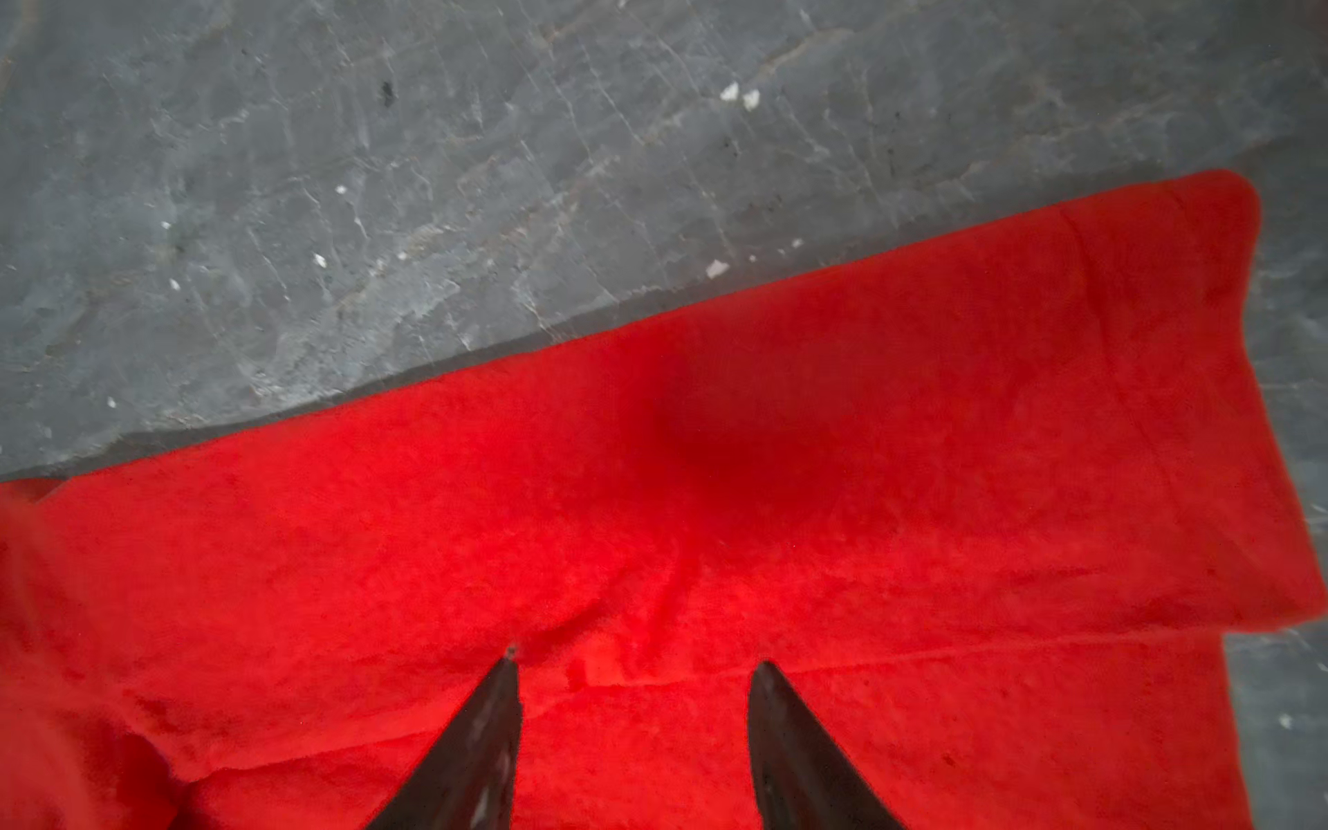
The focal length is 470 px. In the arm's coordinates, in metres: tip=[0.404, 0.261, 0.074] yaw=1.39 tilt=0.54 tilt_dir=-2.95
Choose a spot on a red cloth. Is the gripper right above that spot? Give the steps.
Red cloth: at (924, 474)
Where the gripper would land: (669, 587)
Offset right in the image ~ 0.076 m
Offset up in the image ~ 0.035 m
Image right, in the arm's axes = (cos(yaw), sin(yaw)) = (cos(1.39), sin(1.39)) = (0.180, 0.984)
Image up, in the arm's axes = (-sin(yaw), cos(yaw)) = (-0.984, 0.180)
Move = offset right * image right + offset up * image up = 0.076 * (0.180, 0.984) + 0.035 * (-0.984, 0.180) = (-0.021, 0.081) m
New position = tip + move = (0.404, 0.261) + (-0.021, 0.081) = (0.383, 0.342) m
Distance to move = sqrt((-0.021)**2 + 0.081**2) = 0.084 m
Lined up (within 0.02 m)? 0.084 >= 0.02, so no
